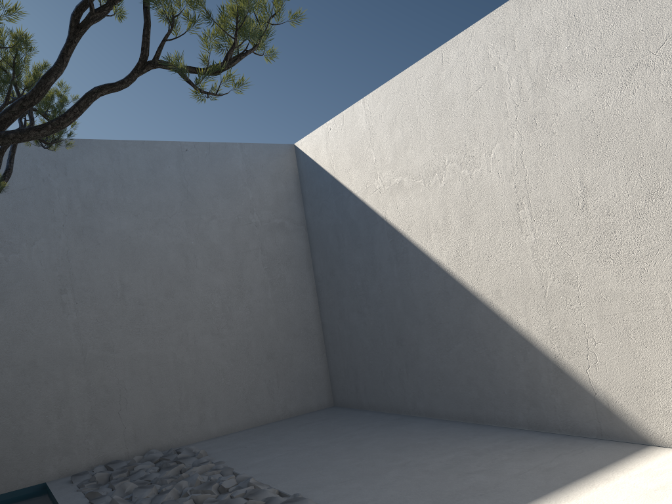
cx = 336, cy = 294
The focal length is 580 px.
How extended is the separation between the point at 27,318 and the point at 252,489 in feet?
8.15

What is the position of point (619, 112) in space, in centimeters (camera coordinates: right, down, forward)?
(153, -98, 314)

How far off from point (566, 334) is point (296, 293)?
116 inches

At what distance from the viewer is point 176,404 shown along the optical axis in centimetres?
515

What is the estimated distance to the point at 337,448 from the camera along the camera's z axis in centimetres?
421

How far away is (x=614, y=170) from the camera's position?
320 cm

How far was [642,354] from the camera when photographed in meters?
3.19

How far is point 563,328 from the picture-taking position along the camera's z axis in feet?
11.8

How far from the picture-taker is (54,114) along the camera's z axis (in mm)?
2647

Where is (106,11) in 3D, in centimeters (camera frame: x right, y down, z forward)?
(-57, -71, 145)

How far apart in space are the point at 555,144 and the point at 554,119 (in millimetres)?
147

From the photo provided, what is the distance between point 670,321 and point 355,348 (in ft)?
9.76

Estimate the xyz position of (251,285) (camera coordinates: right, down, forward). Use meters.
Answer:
(-0.83, -0.08, 5.64)

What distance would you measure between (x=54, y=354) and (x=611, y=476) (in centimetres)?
407

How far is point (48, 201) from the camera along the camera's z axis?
475cm

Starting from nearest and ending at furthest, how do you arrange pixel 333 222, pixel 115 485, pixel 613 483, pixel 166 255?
pixel 613 483, pixel 115 485, pixel 166 255, pixel 333 222

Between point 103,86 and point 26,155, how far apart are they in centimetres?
384

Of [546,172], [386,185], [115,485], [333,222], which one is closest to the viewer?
[546,172]

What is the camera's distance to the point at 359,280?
5.35 meters

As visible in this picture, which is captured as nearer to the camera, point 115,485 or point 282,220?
point 115,485

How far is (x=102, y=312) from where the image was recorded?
489cm

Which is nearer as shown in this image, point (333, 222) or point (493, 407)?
point (493, 407)

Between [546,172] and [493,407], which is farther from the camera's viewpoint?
[493,407]
